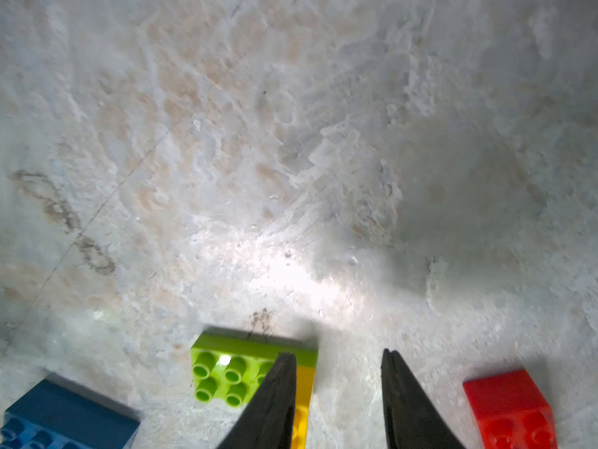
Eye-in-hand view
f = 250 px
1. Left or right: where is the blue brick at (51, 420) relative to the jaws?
I'm going with left.
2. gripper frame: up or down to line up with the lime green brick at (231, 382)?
It's down.
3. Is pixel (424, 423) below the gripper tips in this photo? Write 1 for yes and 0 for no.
1.
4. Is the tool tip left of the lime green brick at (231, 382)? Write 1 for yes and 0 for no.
0
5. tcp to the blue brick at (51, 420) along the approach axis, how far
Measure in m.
The blue brick at (51, 420): 0.018 m.
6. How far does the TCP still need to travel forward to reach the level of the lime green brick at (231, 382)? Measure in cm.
About 1.5 cm along the axis.
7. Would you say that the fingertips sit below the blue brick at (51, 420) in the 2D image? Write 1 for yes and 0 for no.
0.
